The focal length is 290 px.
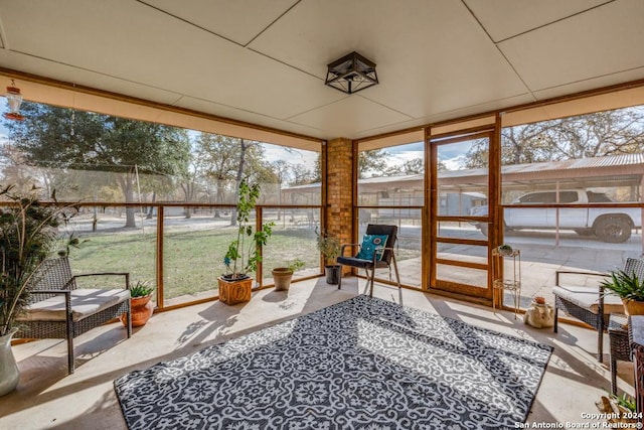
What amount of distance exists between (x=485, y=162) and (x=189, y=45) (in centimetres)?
357

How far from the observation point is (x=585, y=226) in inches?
123

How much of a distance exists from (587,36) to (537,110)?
1.46m

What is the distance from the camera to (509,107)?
11.3 ft

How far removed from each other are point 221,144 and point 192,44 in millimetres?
2055

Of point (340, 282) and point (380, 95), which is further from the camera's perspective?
point (340, 282)

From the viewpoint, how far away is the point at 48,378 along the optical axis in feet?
6.99

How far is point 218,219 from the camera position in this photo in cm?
398

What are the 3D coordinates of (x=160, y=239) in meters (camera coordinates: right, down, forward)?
(-1.93, 0.29, 3.47)

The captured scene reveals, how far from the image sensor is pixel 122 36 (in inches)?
80.0

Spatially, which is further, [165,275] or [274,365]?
[165,275]

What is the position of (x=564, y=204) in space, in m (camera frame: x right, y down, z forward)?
(2.68, -0.11, 3.21)

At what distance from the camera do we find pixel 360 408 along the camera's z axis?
179cm

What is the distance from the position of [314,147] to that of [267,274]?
229cm

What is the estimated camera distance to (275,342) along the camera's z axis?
2.62m

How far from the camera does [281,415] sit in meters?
1.73

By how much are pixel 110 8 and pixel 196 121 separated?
1981mm

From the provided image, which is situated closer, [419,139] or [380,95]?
[380,95]

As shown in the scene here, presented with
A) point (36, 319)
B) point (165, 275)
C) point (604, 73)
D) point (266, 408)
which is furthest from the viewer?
point (165, 275)

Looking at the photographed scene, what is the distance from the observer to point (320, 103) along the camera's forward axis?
336cm

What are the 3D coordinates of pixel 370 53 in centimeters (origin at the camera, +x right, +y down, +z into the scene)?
(38, -125, 225)

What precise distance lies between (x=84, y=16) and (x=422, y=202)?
13.3 ft

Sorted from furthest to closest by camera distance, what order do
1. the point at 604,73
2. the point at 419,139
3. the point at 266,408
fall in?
the point at 419,139
the point at 604,73
the point at 266,408
